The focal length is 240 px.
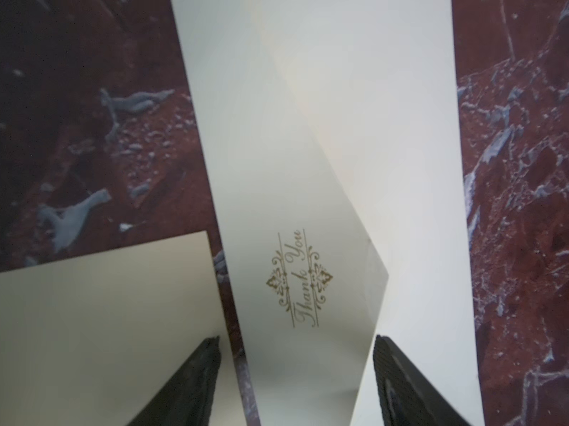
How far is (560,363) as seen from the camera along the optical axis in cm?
13.0

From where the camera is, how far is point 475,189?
110mm

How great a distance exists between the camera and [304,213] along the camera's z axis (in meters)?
0.099

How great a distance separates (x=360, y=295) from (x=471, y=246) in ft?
0.203

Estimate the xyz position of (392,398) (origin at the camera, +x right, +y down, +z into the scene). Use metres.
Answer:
(0.036, 0.058, 0.079)

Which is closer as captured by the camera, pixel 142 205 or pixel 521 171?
pixel 142 205

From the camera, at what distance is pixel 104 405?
3.77 inches

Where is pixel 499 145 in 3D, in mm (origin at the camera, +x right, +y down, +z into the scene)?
(103, -30, 110)

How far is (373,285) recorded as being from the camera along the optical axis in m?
0.105

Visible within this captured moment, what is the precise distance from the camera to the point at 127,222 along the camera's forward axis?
91mm

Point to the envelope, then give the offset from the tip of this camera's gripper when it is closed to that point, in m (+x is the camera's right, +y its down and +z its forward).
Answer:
(288, 166), offset (-0.003, -0.068, 0.001)

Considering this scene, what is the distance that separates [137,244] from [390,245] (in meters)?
0.103

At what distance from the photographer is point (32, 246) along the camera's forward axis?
0.088m

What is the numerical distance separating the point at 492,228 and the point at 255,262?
0.117 m

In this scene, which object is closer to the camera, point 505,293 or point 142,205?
point 142,205

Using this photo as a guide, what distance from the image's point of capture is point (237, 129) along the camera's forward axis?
3.64 inches

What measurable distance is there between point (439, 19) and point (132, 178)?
0.138 meters
